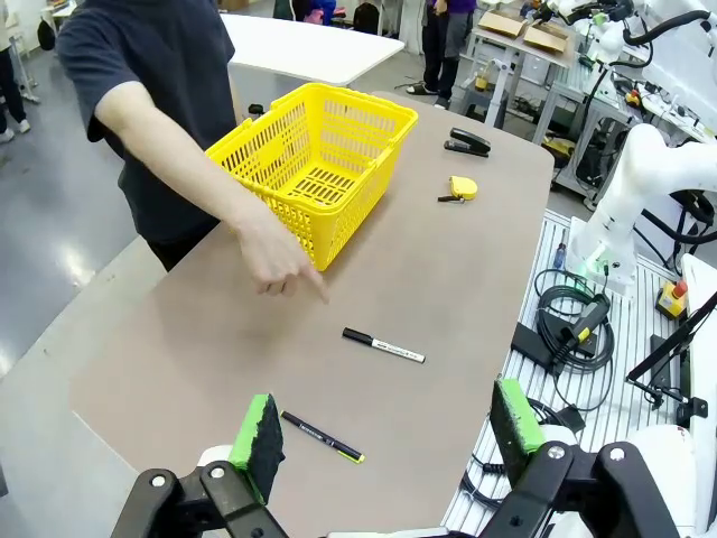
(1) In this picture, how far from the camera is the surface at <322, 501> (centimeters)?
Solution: 48.1 centimeters
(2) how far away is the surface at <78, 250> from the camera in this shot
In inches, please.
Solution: 72.8 inches
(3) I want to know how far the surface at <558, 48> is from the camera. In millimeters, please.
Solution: 1830 millimeters
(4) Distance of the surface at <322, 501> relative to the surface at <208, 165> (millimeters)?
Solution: 481 millimeters
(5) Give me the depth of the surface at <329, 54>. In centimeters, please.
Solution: 141.7 centimeters
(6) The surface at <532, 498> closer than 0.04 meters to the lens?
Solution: no
